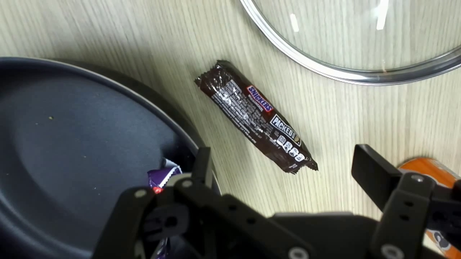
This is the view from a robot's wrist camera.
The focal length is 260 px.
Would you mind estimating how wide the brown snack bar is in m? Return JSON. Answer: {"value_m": 0.037}
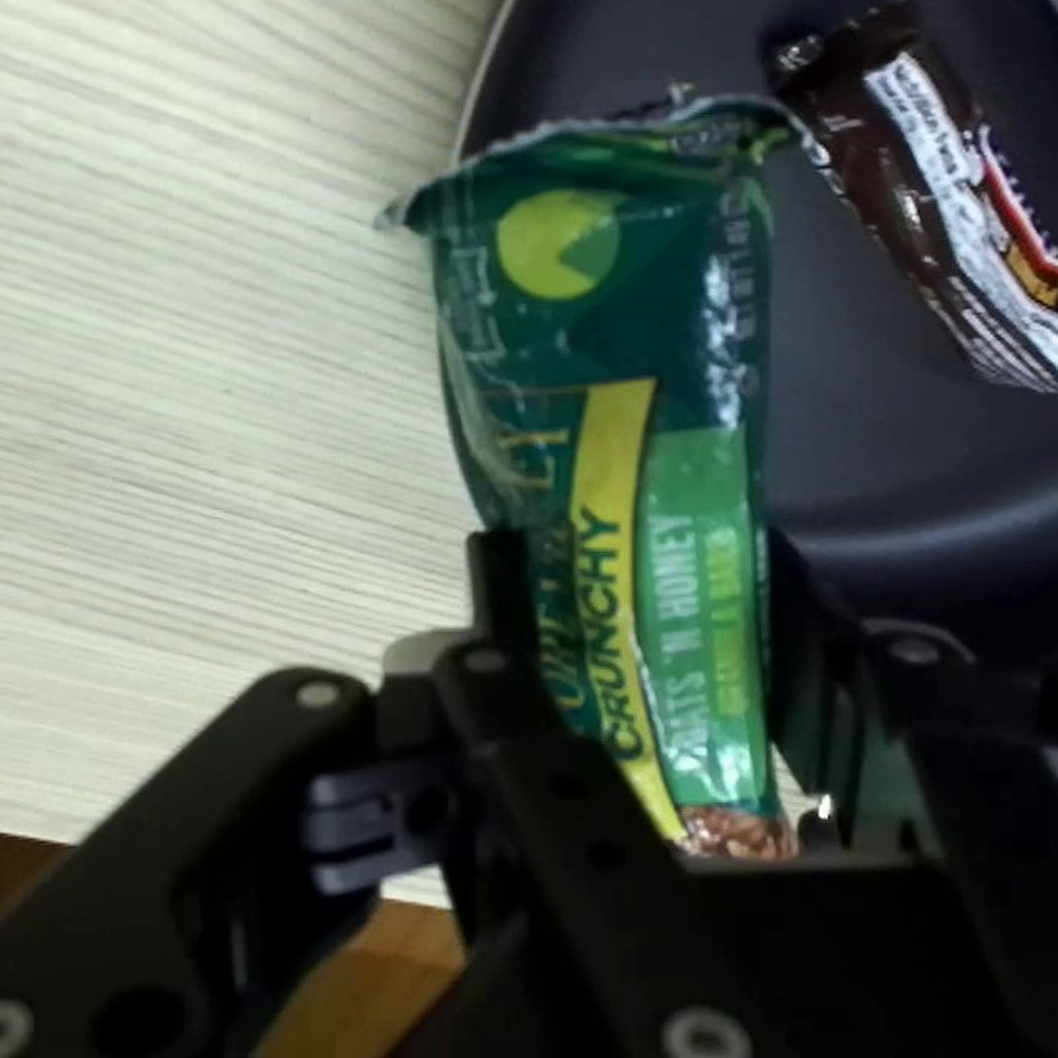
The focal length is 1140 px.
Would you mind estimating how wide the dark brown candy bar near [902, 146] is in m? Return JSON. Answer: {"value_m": 0.034}
